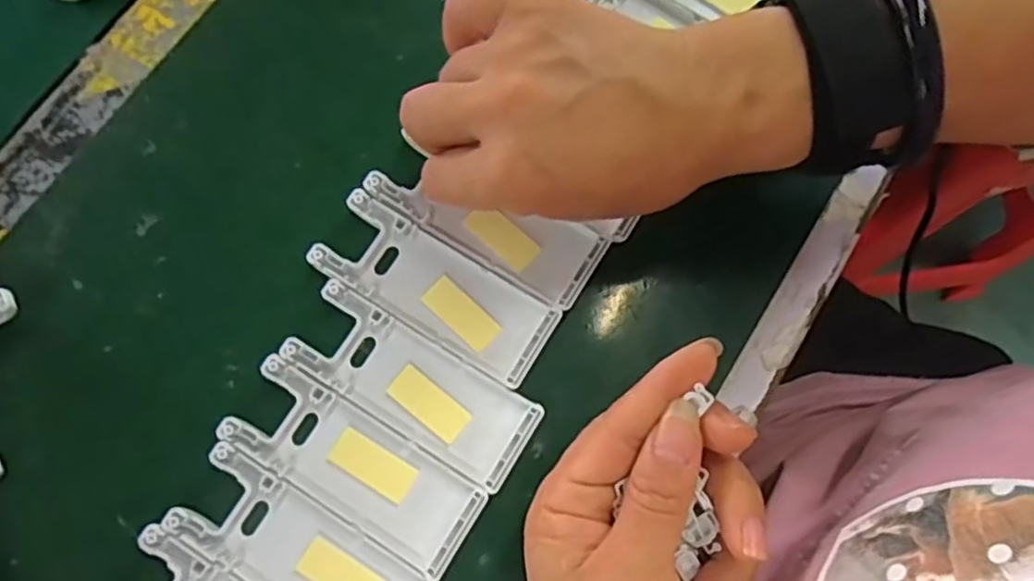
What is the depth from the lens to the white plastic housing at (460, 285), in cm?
28.8
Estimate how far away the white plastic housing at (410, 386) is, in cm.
27.8
